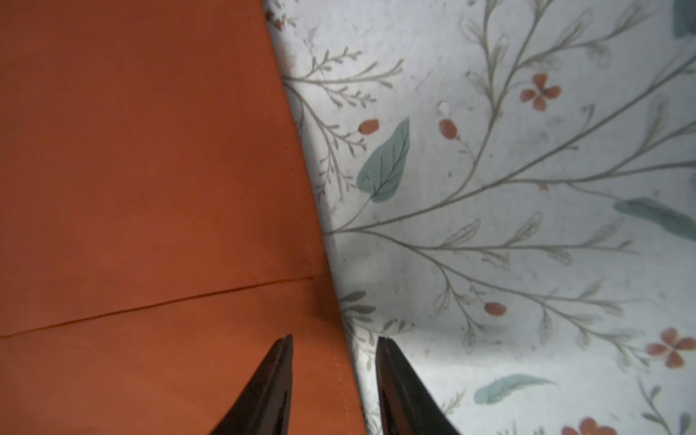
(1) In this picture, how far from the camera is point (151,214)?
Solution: 12.0 cm.
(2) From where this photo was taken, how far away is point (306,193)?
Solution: 11.0 cm.
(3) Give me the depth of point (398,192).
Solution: 10.6 cm.
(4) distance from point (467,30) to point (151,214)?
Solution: 15.9 cm.
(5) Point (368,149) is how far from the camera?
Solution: 10.6 cm.
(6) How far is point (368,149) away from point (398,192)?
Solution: 2.2 cm.
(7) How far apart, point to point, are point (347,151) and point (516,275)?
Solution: 8.6 cm.
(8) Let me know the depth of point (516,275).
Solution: 10.2 cm.
